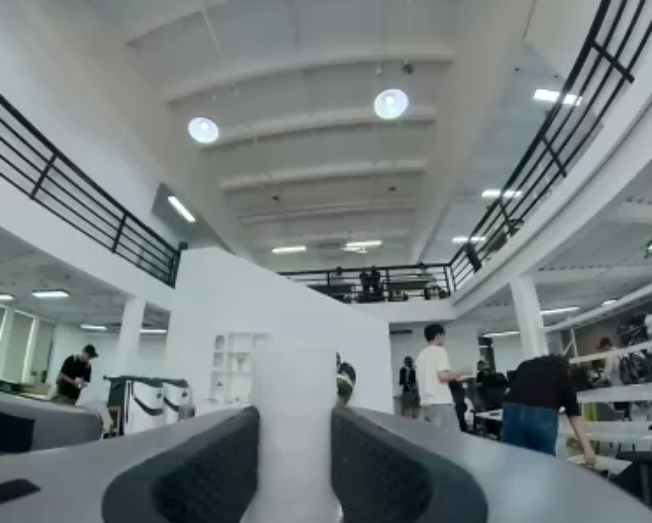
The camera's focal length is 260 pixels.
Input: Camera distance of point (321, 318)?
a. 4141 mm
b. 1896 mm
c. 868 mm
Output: a.
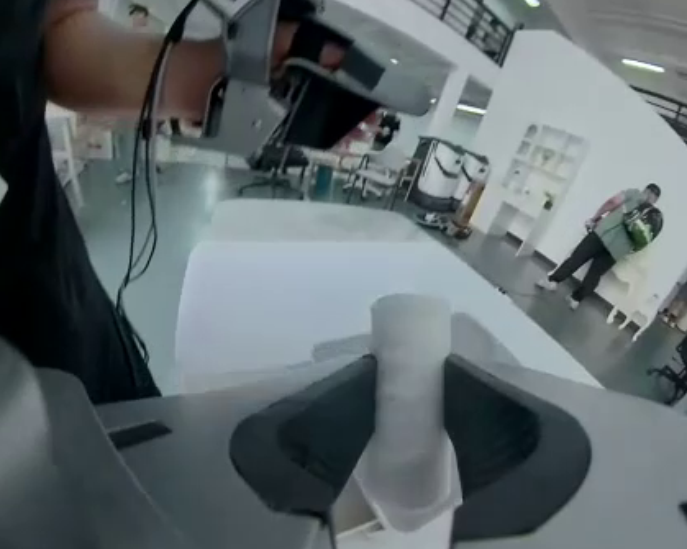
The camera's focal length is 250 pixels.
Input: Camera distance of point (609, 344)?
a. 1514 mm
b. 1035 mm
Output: a.
